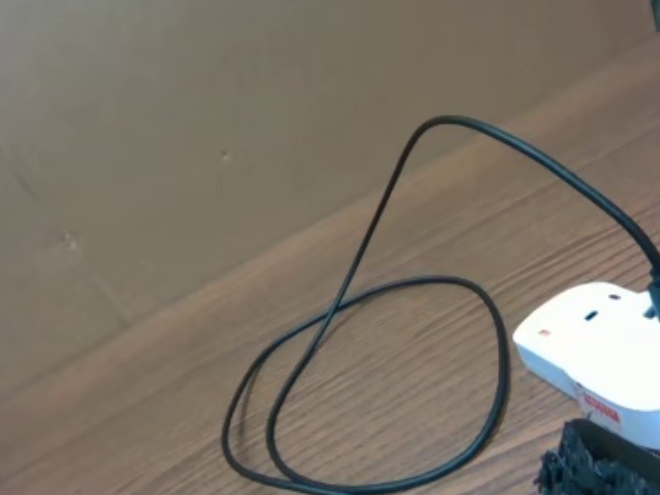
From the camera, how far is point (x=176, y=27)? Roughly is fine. 54 centimeters
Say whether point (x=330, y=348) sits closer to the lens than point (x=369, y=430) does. no
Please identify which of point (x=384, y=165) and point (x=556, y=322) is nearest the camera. point (x=556, y=322)
